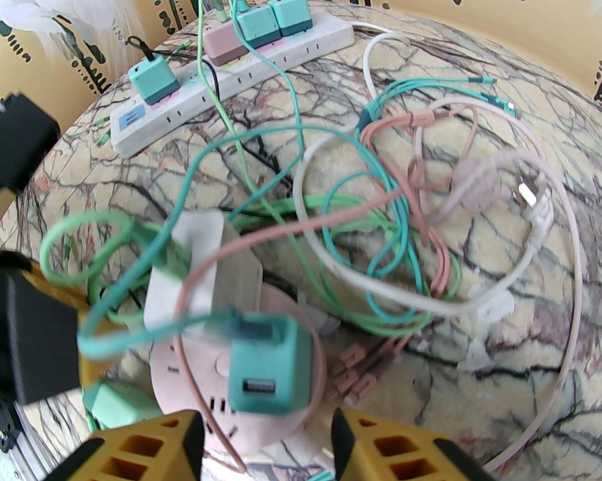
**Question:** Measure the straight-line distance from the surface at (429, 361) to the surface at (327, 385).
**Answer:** About 61 millimeters, straight-line.

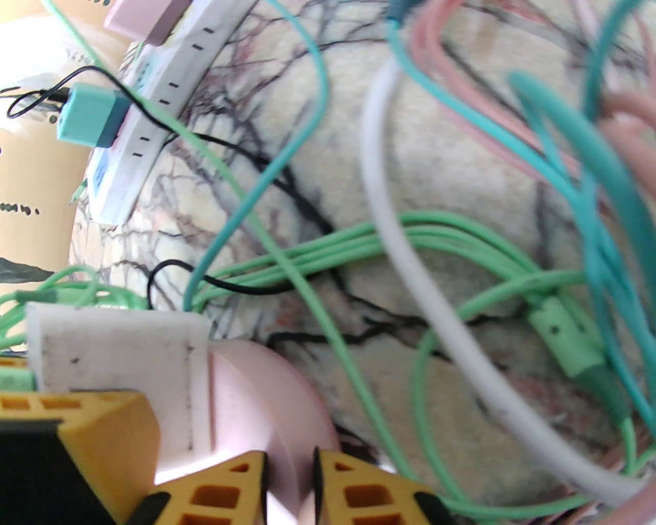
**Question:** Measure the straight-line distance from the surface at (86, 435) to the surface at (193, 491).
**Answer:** About 27 millimeters, straight-line.

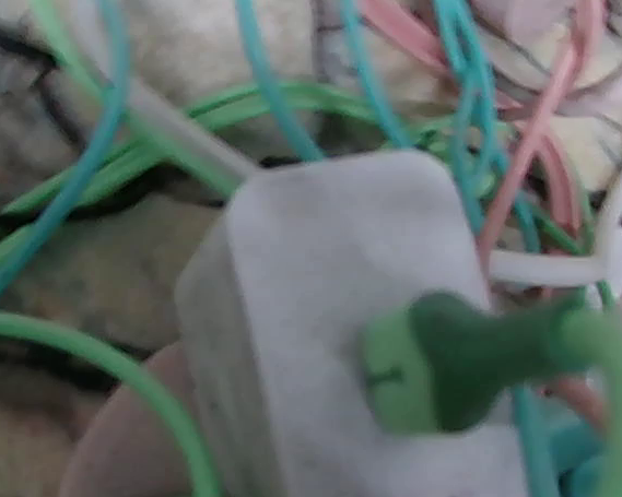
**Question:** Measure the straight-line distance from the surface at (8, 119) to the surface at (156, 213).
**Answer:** About 43 millimeters, straight-line.

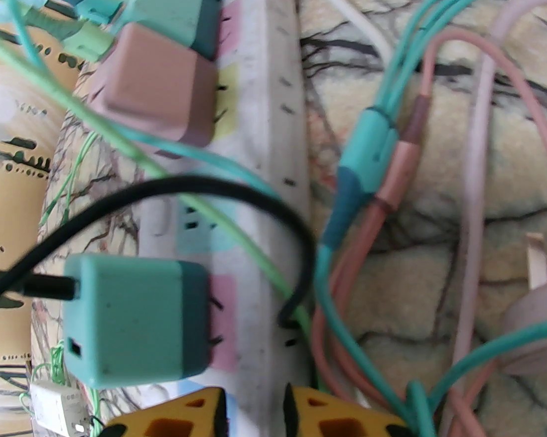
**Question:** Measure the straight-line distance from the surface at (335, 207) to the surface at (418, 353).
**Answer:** About 56 millimeters, straight-line.

